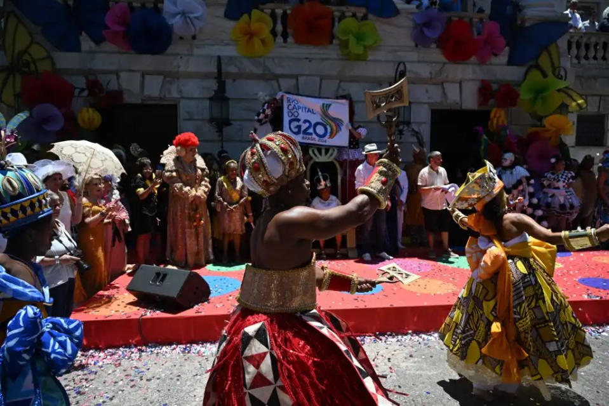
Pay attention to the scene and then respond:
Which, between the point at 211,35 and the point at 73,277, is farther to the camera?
the point at 211,35

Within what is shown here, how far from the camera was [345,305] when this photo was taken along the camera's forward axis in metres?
5.59

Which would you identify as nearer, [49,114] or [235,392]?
[235,392]

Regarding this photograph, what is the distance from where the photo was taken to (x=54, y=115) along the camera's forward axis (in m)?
9.64

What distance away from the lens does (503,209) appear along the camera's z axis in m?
4.02

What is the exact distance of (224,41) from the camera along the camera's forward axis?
11.0m

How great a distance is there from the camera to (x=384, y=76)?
1163 centimetres

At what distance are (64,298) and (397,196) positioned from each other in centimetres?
614

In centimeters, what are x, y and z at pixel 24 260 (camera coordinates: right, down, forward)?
(-136, 28, 238)

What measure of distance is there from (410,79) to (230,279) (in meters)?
7.19

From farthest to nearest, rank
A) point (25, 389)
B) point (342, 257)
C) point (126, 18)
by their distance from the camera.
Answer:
point (126, 18) > point (342, 257) > point (25, 389)

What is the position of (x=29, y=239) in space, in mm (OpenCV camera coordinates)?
(-1340, 176, 2383)

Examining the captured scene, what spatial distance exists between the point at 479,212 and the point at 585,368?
1896 millimetres

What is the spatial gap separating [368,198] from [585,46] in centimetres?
1520

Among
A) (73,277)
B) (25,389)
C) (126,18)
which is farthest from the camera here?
(126,18)

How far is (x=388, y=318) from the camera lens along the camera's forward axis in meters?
5.47

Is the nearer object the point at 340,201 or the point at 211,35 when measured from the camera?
the point at 340,201

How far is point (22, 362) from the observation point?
82.0 inches

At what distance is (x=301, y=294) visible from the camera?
8.39 feet

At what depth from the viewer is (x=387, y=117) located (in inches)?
101

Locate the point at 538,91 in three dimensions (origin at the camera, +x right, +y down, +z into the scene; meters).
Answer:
(5.61, -2.66, 11.71)

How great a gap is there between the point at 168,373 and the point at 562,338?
3368 millimetres

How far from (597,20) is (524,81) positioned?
11338 millimetres
